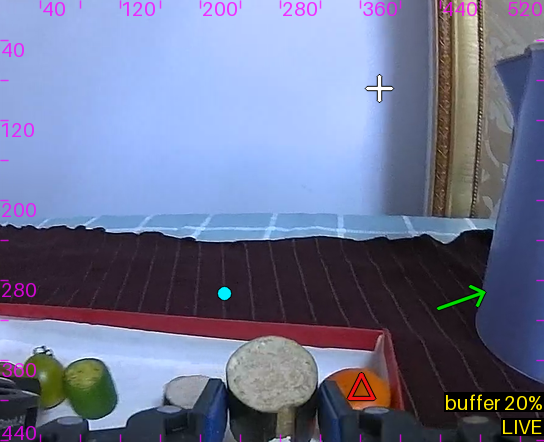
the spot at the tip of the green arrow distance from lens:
0.33 meters
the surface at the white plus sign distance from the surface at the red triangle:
0.63 meters
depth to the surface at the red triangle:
0.22 meters
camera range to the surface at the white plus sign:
0.75 meters
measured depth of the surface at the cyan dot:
0.40 meters
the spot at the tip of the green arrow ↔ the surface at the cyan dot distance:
0.22 meters
